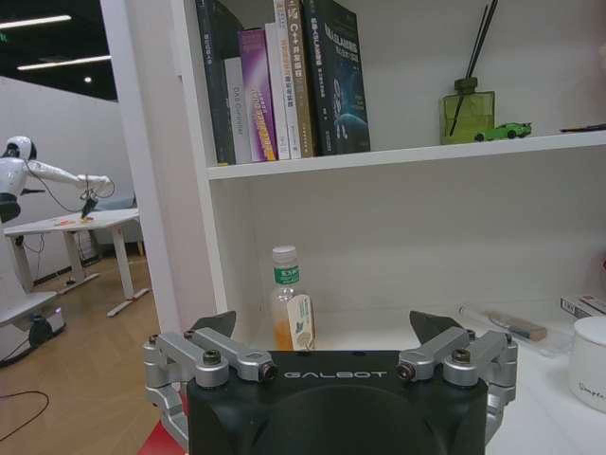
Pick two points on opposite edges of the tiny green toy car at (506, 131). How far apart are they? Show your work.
Physical size ≈ 8.2 cm
Edges: (477, 134), (531, 129)
Apparent size = √((531 - 477)² + (134 - 129)²) = 54 px
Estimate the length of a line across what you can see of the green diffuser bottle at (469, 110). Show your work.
Physical size ≈ 9.3 cm
Edges: (441, 110), (493, 110)
Apparent size = 493 - 441 = 52 px
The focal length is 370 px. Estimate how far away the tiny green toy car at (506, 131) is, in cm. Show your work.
Distance = focal length × physical size / apparent size = 370 × 8.2 / 54 = 56.2 cm
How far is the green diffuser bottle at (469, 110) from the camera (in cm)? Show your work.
Distance = focal length × physical size / apparent size = 370 × 9.3 / 52 = 66.2 cm
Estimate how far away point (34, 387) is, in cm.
207.1
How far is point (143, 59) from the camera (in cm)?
77.1
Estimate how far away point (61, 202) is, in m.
4.220
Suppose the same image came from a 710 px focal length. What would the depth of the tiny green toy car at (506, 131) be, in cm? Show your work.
Distance = focal length × physical size / apparent size = 710 × 8.2 / 54 = 107.8 cm
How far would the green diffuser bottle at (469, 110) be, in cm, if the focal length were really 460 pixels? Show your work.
Distance = focal length × physical size / apparent size = 460 × 9.3 / 52 = 82.3 cm
